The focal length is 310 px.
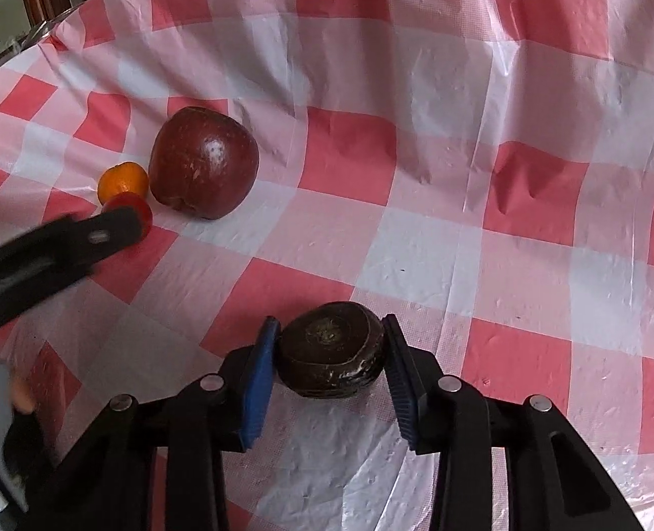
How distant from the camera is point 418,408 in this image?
0.229ft

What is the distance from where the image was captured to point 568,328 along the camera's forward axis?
11.6 centimetres

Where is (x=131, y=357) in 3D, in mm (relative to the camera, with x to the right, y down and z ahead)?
(-99, 48, 131)

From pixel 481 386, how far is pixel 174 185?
0.586ft

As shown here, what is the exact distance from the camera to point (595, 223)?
12.5cm

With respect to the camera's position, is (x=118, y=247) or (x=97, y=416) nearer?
(x=97, y=416)

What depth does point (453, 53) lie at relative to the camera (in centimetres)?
9.7

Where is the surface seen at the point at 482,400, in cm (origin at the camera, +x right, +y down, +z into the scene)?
(3.9, 3.5, 6.7)

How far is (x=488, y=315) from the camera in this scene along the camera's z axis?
0.128 meters

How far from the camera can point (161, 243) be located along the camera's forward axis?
175 millimetres

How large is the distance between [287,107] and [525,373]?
7.44 inches

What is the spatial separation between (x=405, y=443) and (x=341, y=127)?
16.2 centimetres

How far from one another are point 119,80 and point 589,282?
1.172 ft

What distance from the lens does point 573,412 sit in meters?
0.093

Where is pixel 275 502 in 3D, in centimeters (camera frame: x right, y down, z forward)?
(-1.9, 9.0, 9.1)

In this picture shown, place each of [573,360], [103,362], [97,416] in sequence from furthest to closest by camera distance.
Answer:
[103,362], [573,360], [97,416]

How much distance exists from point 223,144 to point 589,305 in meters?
0.212

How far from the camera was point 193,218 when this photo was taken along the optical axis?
7.26 inches

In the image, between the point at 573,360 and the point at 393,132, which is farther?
the point at 393,132

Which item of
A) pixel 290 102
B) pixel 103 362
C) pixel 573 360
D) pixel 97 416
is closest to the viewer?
pixel 97 416

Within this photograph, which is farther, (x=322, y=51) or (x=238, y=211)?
(x=238, y=211)

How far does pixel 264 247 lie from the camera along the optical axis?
16.5cm

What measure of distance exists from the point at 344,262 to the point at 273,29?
0.129 m
